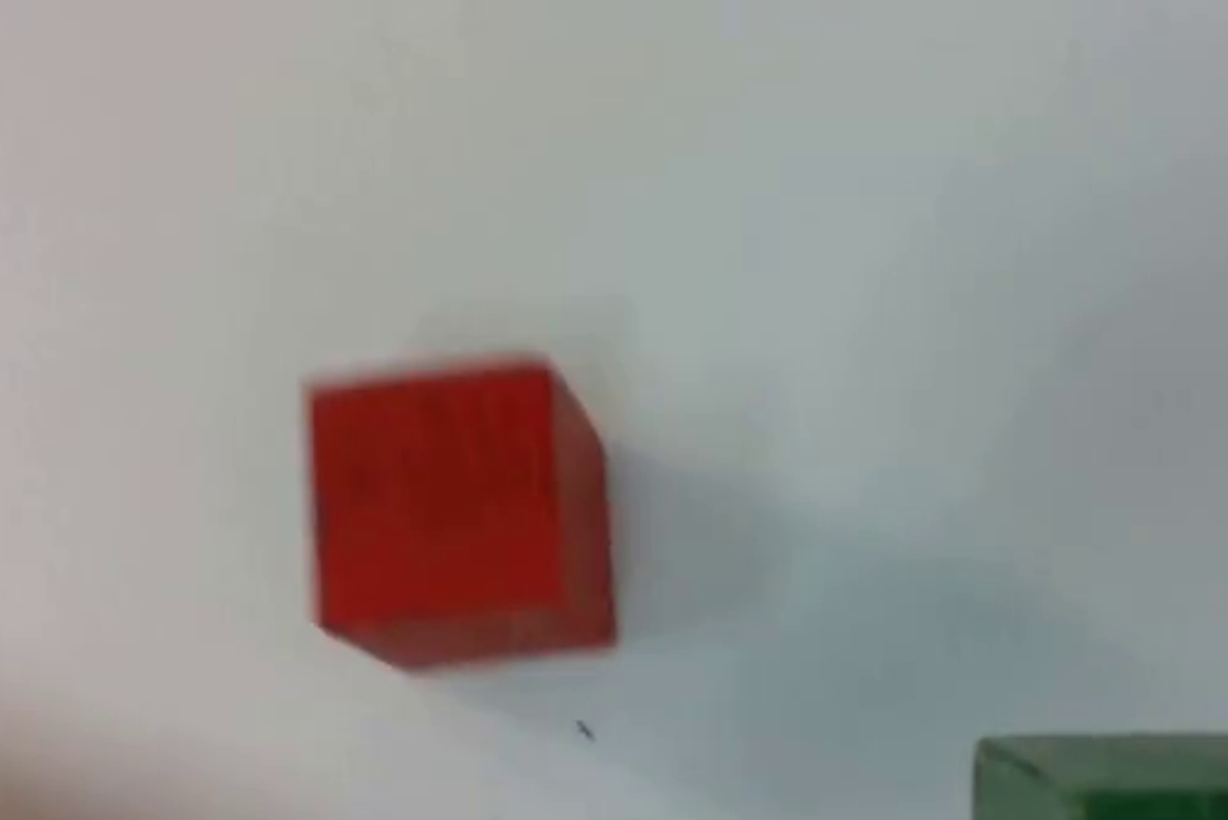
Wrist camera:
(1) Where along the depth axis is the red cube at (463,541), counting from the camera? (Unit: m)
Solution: 0.286
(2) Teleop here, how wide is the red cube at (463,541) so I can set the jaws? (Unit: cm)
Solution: 6.3
